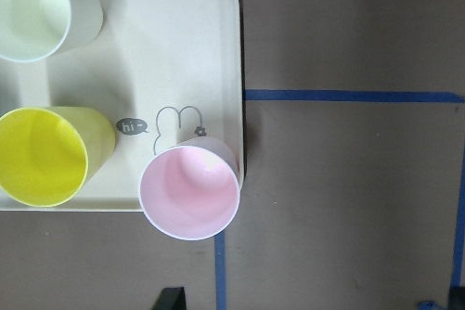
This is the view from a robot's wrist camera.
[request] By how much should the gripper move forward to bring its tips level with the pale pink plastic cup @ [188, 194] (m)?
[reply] 0.237 metres
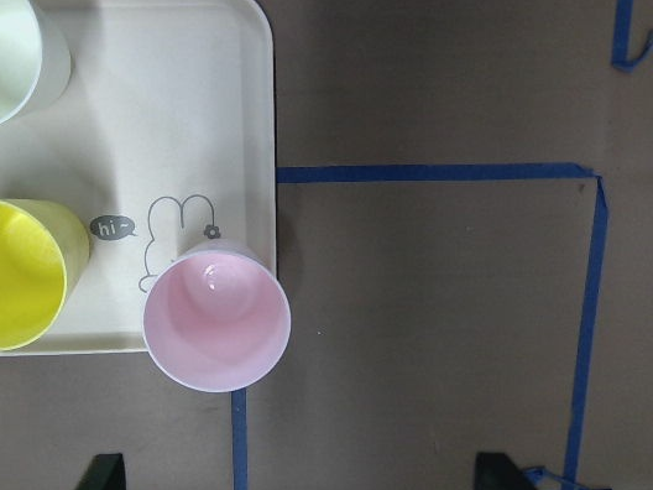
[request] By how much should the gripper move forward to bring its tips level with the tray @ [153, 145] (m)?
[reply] 0.207 metres
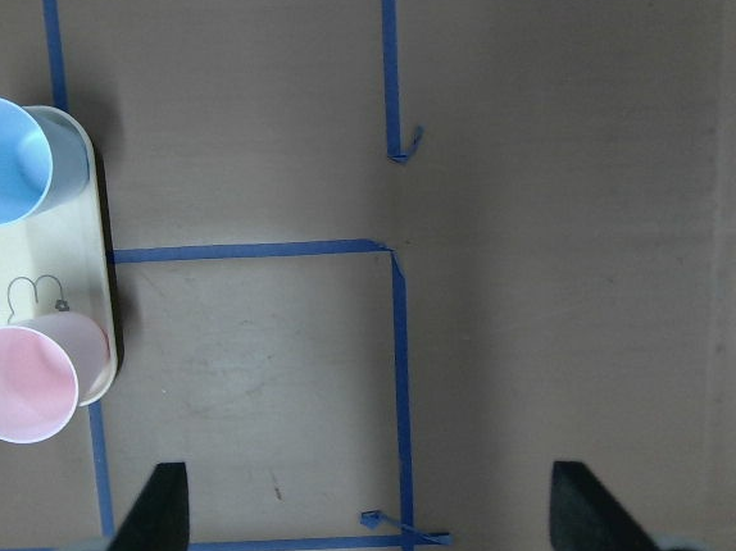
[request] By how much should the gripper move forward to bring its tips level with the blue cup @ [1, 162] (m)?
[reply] 0.269 metres
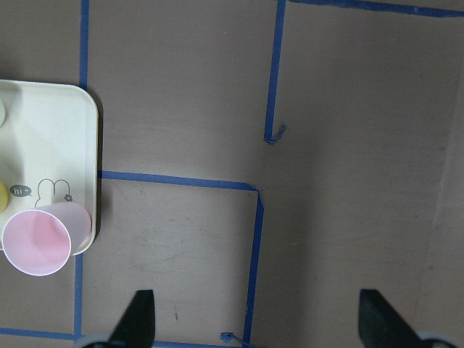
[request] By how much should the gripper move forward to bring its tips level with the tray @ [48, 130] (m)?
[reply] 0.283 metres
